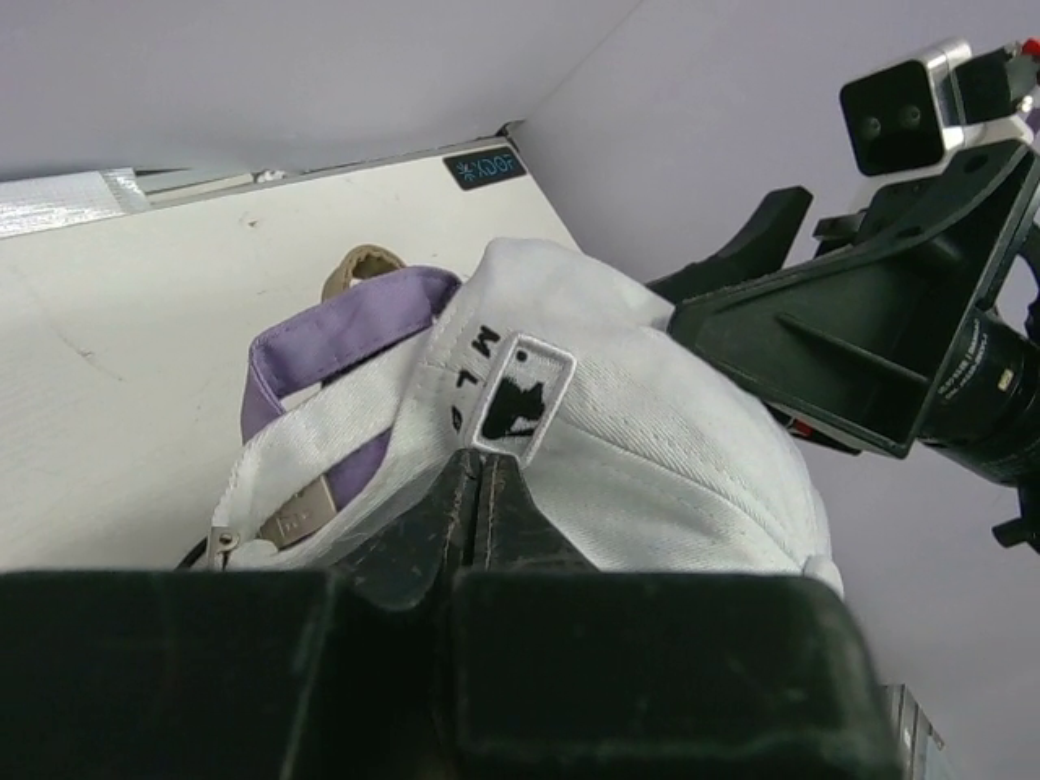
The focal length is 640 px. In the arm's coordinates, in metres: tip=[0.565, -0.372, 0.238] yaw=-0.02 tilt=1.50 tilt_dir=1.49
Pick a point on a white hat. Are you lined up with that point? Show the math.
White hat: pixel (546, 364)
Where the gripper would land if lowered straight down: (201, 636)
Error right in the picture ≈ 0.005 m
Error up in the picture ≈ 0.021 m
Picture right, in the arm's axes = (cos(yaw), sin(yaw)) = (cos(-0.02), sin(-0.02)) = (1.000, -0.020)
Picture up, in the arm's axes = (-sin(yaw), cos(yaw)) = (0.020, 1.000)
Move = error right * picture right + error up * picture up = 0.005 * (1.000, -0.020) + 0.021 * (0.020, 1.000) = (0.005, 0.021) m
New position = tip + move = (0.565, -0.372) + (0.005, 0.021) = (0.570, -0.351) m
Distance to move = sqrt(0.005^2 + 0.021^2) = 0.022 m
Lined up (within 0.02 m)? 0.022 >= 0.02, so no
